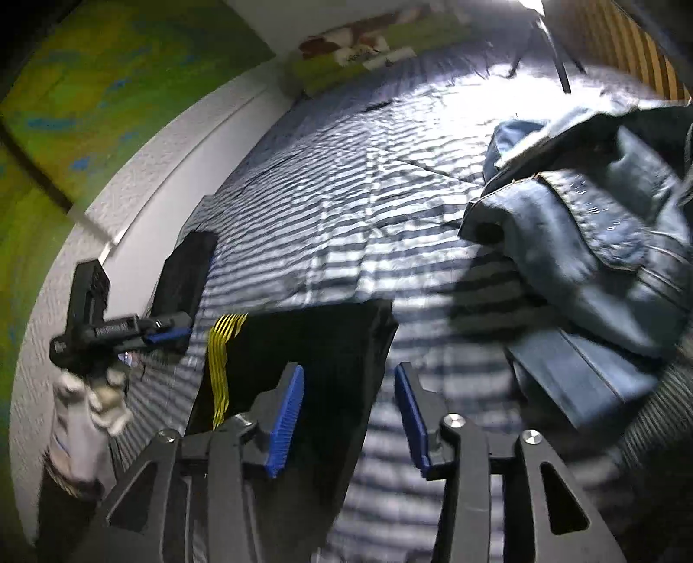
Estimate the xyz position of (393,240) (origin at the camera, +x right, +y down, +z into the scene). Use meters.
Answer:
(0.043, -0.058, 0.249)

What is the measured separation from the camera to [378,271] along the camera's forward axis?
9.47 inches

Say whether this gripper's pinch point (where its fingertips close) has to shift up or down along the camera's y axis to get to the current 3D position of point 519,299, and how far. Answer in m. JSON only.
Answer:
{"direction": "up", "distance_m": 0.038}

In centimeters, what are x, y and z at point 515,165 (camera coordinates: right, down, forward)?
(12.2, -9.9, 14.9)

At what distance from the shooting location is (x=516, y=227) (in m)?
0.137

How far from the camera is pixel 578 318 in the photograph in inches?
4.44

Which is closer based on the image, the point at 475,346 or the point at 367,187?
the point at 475,346

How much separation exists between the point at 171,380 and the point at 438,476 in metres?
0.451

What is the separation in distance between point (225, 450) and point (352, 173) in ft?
1.234

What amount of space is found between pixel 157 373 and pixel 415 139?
0.606 m

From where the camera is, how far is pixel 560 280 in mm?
120

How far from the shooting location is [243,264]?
400 mm

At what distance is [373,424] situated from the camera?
17.4 centimetres

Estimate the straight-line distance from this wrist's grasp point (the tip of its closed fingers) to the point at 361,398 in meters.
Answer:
0.064

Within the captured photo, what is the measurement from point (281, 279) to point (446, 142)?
275mm

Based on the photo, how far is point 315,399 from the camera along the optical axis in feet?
0.665

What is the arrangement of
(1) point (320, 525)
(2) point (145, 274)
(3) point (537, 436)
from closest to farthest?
(3) point (537, 436) < (1) point (320, 525) < (2) point (145, 274)

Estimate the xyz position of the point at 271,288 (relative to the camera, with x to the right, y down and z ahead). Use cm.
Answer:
(-9.3, -1.6, 32.1)

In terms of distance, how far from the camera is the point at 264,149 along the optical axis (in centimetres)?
83.0

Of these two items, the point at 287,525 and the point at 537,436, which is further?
the point at 287,525

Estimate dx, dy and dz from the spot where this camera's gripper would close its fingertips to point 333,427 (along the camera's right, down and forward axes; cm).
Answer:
(-1.2, 5.7, 5.5)

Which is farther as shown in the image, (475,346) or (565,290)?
(475,346)

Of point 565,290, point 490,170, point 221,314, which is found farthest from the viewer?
point 221,314

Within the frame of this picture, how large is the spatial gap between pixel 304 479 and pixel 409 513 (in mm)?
86

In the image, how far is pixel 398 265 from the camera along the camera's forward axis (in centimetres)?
23.1

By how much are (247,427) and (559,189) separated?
204 millimetres

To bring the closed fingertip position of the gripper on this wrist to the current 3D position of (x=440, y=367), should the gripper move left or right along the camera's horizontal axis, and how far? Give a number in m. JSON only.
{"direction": "right", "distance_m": 0.061}
